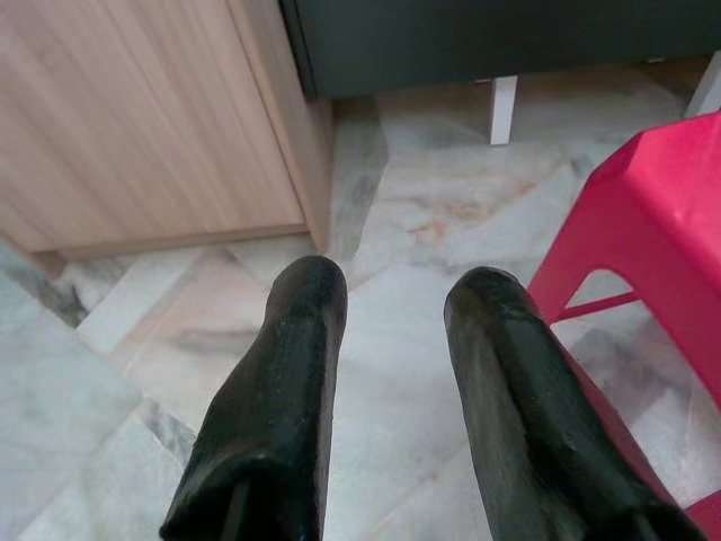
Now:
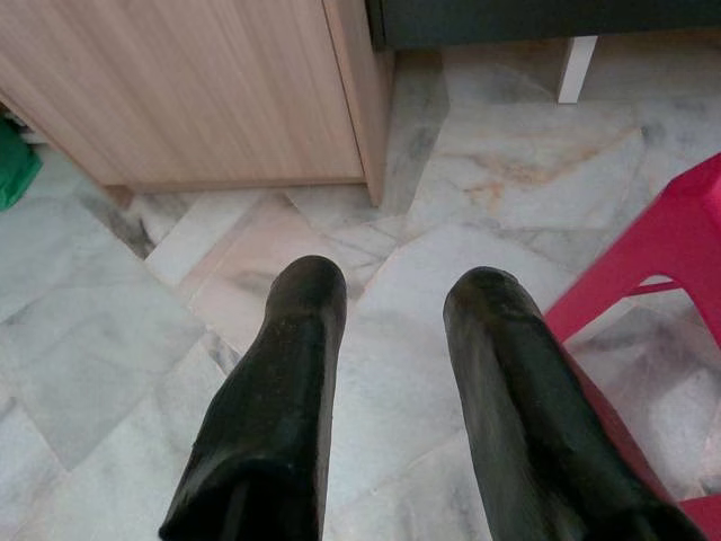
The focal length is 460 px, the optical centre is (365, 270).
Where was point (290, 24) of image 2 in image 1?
[213, 67]
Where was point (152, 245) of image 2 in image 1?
[85, 312]
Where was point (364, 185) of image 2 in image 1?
[307, 233]
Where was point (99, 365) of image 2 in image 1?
[16, 452]
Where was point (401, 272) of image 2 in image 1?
[351, 317]
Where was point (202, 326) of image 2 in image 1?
[138, 394]
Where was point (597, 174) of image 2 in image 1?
[536, 206]
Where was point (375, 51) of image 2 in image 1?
[308, 101]
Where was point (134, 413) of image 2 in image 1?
[55, 504]
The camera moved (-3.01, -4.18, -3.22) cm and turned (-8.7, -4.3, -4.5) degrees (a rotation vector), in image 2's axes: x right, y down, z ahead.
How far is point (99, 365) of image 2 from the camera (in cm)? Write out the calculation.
In image 1: (16, 452)
Lens distortion: small
Without the rotation = (16, 452) rotated by (8.7, 4.3, 4.5) degrees = (71, 345)
Disparity in x = 71 - 99 = -28 px
Pixels from centre = 71 - 365 = -294 px
Depth = (focal length * move right - pixels from centre * move ahead) / disparity = (460 * (-3.01) - (-294) * (-3.22)) / (-28) = (-1384.6 - 946.68) / (-28) = -2331.28 / (-28) = 83.3 cm
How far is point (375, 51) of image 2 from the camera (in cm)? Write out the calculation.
In image 1: (308, 101)
Lens distortion: small
Without the rotation = (308, 101) rotated by (8.7, 4.3, 4.5) degrees = (357, 15)
Disparity in y = 15 - 51 = -36 px
Pixels from centre = 15 - 270 = -255 px
Depth = (focal length * move down - pixels from centre * move ahead) / disparity = (460 * (-4.18) - (-255) * (-3.22)) / (-36) = (-1922.8 - 821.1) / (-36) = -2743.9 / (-36) = 76.2 cm
